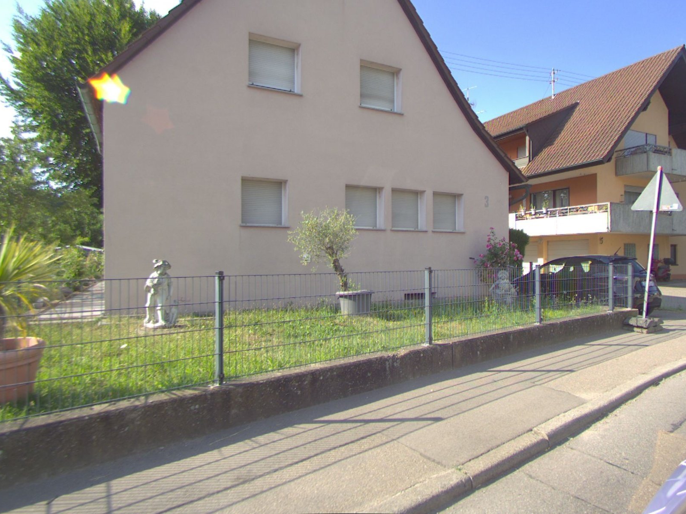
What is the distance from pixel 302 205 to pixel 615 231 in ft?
56.3

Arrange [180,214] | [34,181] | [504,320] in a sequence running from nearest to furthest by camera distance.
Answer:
[504,320]
[180,214]
[34,181]

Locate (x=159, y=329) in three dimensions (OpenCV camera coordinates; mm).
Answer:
(-2697, 1029, 6341)

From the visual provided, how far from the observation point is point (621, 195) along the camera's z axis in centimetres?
2018

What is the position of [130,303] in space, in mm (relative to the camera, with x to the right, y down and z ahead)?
(-3846, 808, 7795)

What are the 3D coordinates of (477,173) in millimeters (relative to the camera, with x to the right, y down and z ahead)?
(3613, -2169, 11335)

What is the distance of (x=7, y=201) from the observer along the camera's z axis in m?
11.2

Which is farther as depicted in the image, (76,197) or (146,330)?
(76,197)

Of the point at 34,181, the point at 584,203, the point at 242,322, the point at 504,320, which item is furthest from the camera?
the point at 584,203

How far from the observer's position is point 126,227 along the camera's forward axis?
784 centimetres

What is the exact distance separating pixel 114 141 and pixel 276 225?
3348 millimetres

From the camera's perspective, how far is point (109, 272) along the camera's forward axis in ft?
25.3

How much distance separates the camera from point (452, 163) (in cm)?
1098

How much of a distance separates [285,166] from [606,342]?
696 centimetres

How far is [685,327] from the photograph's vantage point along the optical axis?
817 cm

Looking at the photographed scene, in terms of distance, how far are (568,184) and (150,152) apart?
65.5ft

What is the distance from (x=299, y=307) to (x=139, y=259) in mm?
3088

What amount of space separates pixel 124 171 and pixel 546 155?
1947cm

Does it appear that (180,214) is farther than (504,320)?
Yes

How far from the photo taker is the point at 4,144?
11173 millimetres

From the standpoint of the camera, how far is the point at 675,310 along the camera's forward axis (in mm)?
11201

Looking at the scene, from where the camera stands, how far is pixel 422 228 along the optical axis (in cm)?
1086

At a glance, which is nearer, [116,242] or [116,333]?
[116,333]
